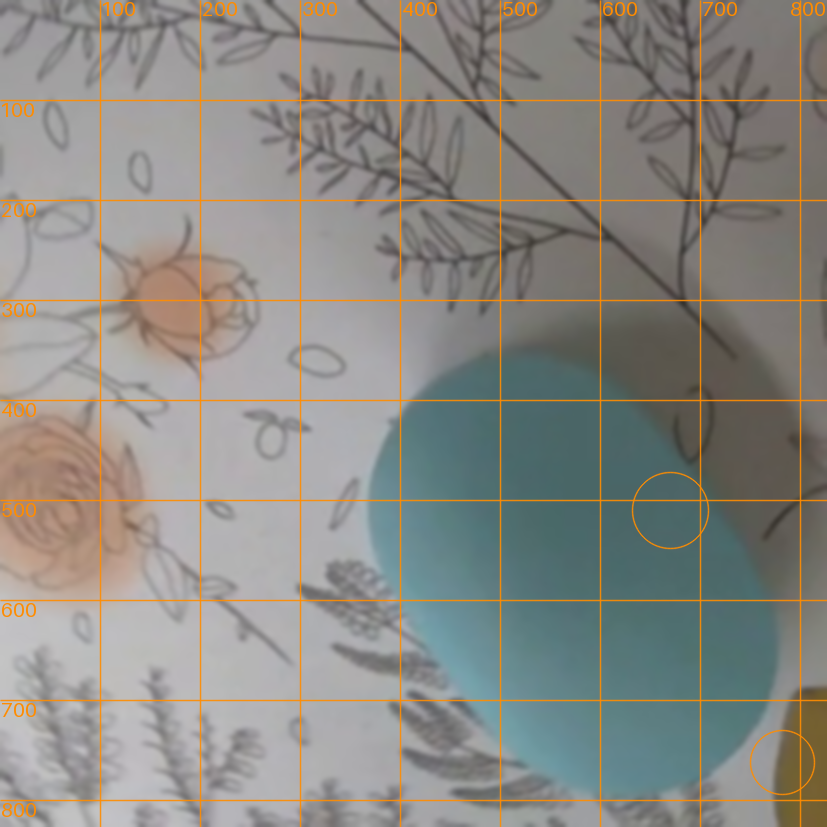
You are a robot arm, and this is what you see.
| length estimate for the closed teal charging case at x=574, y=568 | 5.9 cm. |
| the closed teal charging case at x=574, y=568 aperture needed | 4.1 cm. |
